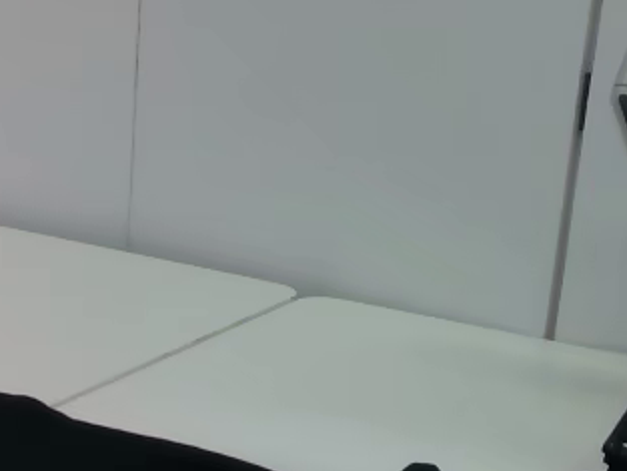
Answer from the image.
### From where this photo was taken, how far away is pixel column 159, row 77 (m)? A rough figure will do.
1.00 m

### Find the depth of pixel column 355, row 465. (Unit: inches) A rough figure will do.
25 in

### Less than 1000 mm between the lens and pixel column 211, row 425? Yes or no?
Yes

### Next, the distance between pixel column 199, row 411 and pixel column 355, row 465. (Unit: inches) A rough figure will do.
4 in

